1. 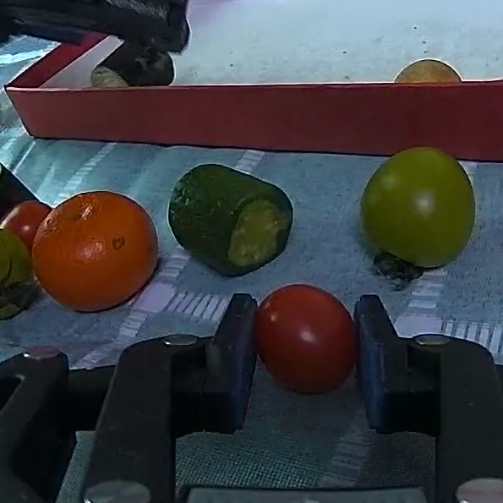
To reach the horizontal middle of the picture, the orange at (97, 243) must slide right.
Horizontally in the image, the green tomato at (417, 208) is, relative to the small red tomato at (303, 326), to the right.
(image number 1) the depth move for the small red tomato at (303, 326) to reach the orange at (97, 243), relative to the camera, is farther
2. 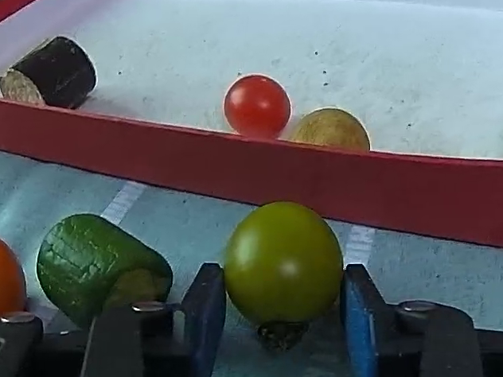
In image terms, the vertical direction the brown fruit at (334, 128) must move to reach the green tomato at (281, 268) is down.
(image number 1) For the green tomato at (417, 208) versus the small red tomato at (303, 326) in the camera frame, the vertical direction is up.
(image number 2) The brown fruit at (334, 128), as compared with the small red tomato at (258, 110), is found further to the right in the image.
